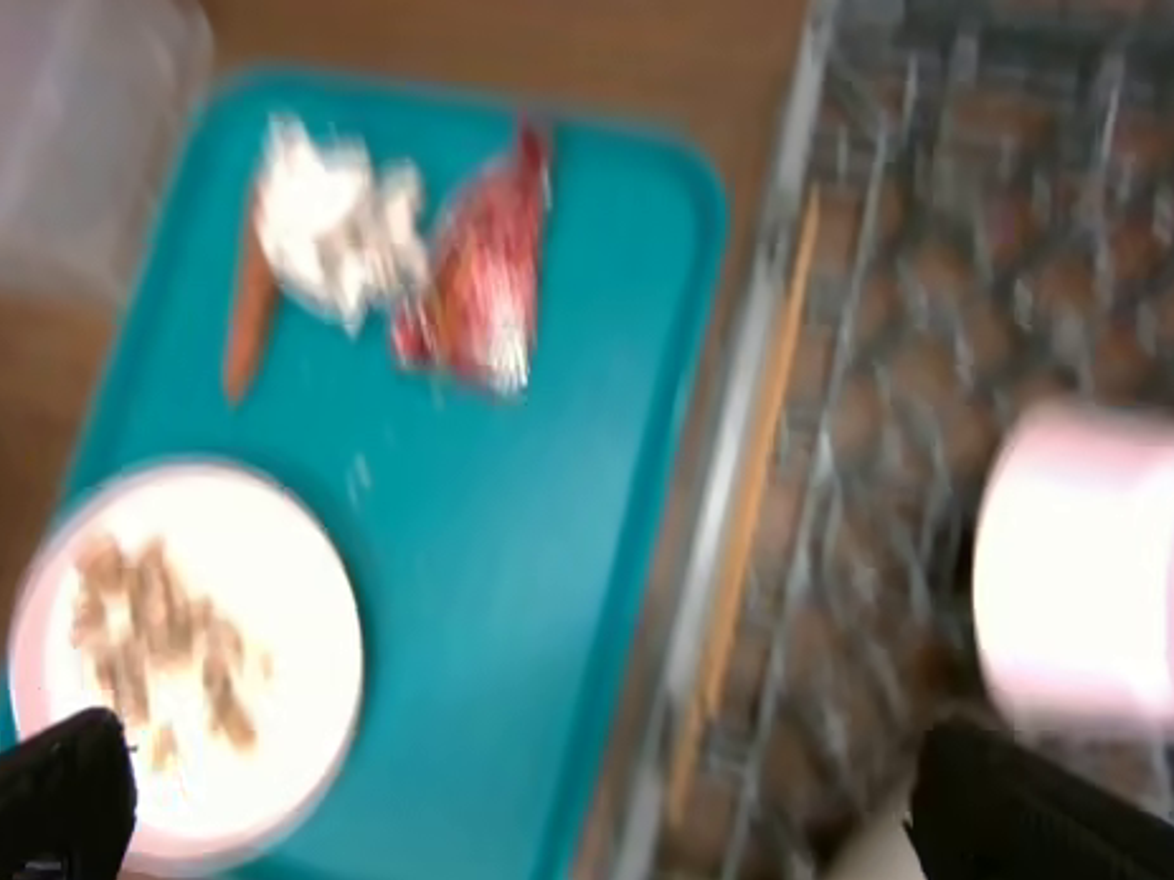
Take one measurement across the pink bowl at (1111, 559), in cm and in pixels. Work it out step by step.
Physical span ≈ 10.8 cm
Opposite edges: (1105, 731), (1124, 415)
Span in the image = √((1124 - 1105)² + (731 - 415)²) = 317 px
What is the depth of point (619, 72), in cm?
43.9
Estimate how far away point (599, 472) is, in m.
0.402
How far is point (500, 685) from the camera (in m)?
0.393
